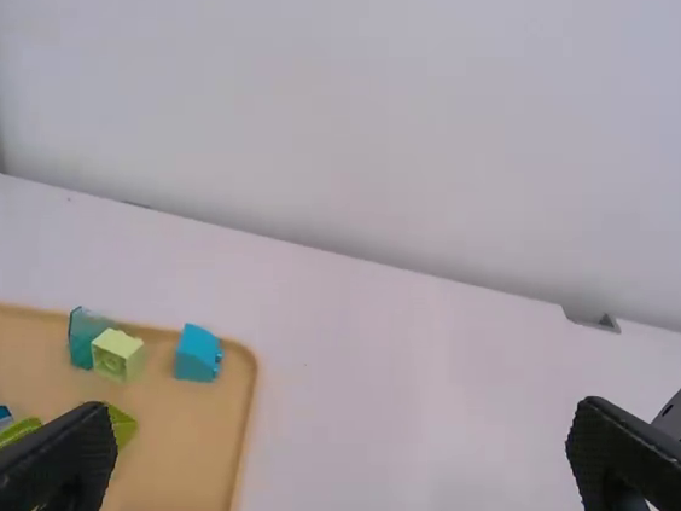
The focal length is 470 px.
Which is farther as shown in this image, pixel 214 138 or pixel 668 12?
pixel 214 138

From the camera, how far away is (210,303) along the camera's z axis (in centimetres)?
45.6

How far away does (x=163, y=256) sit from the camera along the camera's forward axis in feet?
1.65

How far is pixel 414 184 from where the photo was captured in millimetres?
543

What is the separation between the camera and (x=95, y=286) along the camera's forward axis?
17.48 inches

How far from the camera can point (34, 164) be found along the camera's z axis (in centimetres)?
58.5

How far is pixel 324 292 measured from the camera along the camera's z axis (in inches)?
19.94

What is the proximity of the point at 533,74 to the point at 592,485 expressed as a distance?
466mm

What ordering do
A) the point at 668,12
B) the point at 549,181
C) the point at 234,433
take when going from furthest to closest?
the point at 549,181
the point at 668,12
the point at 234,433

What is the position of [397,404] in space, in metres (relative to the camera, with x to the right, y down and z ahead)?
(0.049, 0.127, 0.401)

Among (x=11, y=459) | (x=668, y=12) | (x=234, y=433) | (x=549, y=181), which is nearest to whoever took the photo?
(x=11, y=459)

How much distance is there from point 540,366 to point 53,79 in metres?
0.61

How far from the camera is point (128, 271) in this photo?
0.47m

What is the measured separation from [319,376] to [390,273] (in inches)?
7.44

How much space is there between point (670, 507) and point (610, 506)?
0.65 inches

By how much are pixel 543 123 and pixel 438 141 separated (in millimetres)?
110

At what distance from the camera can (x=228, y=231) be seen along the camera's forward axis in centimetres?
56.7

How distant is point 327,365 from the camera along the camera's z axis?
1.383ft

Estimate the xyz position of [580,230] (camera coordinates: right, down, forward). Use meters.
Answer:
(0.282, -0.030, 0.551)

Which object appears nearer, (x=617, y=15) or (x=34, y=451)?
(x=34, y=451)

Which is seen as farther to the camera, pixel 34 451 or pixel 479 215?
pixel 479 215

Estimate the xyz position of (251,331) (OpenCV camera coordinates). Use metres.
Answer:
(-0.082, 0.071, 0.438)
